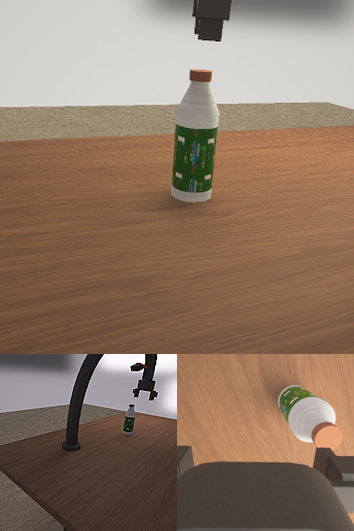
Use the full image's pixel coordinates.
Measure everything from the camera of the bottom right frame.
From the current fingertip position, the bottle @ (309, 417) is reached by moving 0.066 m right, 0.009 m up and 0.078 m forward.
